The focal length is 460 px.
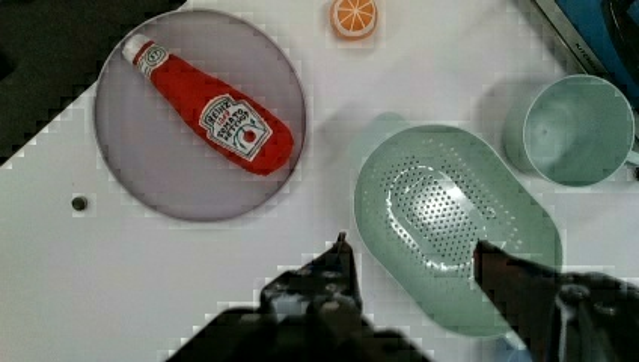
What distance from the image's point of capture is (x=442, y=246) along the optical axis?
21.22 inches

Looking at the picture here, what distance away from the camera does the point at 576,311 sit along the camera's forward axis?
0.12 meters

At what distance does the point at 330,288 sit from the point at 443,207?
440mm

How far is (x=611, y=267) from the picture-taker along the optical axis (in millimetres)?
567

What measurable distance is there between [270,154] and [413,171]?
16.6cm

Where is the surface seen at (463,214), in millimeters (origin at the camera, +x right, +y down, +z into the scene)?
(158, 45, 538)

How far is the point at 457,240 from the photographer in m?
0.54

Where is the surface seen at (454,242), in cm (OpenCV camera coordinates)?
(14.7, 7.7, 53.8)

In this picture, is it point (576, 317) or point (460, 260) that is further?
point (460, 260)

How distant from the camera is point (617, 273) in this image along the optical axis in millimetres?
570

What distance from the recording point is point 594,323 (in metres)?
0.11

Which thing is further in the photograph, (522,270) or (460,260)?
(460,260)

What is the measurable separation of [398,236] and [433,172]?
0.08 m

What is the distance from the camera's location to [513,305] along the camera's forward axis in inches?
6.05

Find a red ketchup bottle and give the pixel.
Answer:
(217, 124)

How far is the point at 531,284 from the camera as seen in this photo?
0.14 m

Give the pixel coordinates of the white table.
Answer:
[151, 287]
